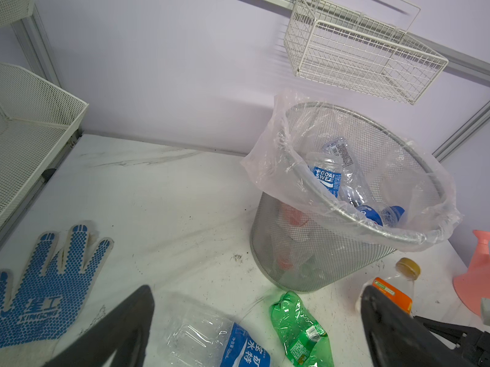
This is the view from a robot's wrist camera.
Would the gripper still be short of the blue-dotted glove located at [34, 292] after advancing 4in in the direction it points? Reply YES or NO. -> YES.
remaining TCP advance to the blue-labelled bottle located at [222, 339]? Measure in inches. Reply in plain English. -> Only counting the approach direction, the blue-labelled bottle located at [222, 339] is forward of the fingertip plane by 5.3in.
what correction lines the end effector up with the blue-labelled bottle located at [222, 339]? horizontal and vertical
Measure in inches. Reply in plain English. -> The gripper is lined up with the blue-labelled bottle located at [222, 339] once it moves 2.3in left and 11.2in down.
From the wrist camera, does the blue-dotted glove located at [34, 292] show up left or right of the gripper? Reply in plain English. -> With the gripper as reference, the blue-dotted glove located at [34, 292] sits to the left.
